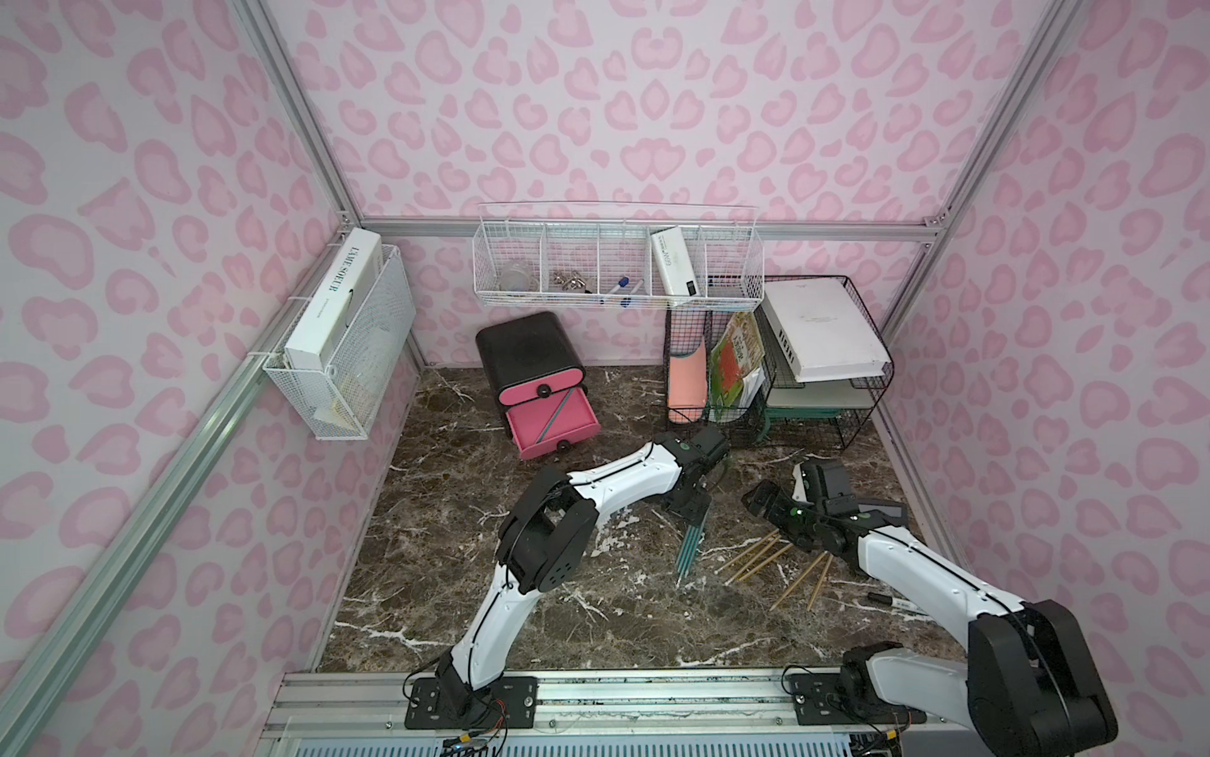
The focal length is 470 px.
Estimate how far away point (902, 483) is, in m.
1.02
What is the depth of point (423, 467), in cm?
104.1
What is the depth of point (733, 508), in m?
0.97
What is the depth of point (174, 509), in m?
0.56
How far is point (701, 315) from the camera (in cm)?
115.1
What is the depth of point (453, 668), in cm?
64.4
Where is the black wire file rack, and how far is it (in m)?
(720, 374), 1.110 m
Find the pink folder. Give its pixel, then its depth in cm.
(687, 378), 115.0 cm
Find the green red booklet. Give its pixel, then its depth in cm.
(738, 361), 103.4 cm
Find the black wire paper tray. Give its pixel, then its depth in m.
(852, 400), 0.923 m
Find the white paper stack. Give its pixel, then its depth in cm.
(827, 335), 93.7 cm
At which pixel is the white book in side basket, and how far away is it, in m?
(328, 318), 0.694 m
